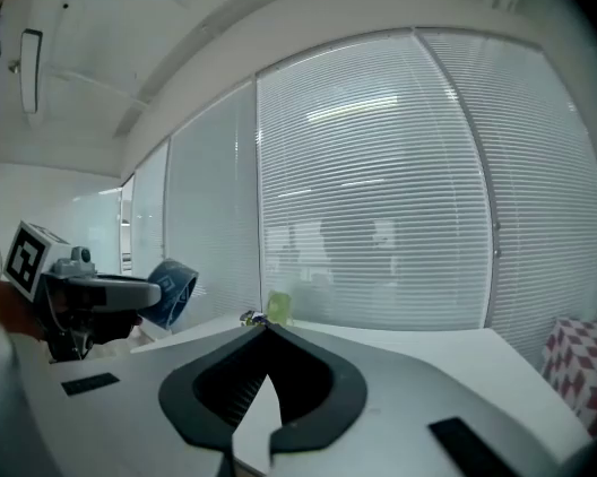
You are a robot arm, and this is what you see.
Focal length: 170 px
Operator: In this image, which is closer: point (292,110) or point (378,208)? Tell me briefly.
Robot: Looks like point (378,208).
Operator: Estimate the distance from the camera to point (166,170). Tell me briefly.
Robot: Depth: 1.187m.
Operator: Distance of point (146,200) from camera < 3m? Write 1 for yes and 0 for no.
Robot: 1
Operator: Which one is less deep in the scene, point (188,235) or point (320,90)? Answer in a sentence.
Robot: It looks like point (320,90) is nearer.
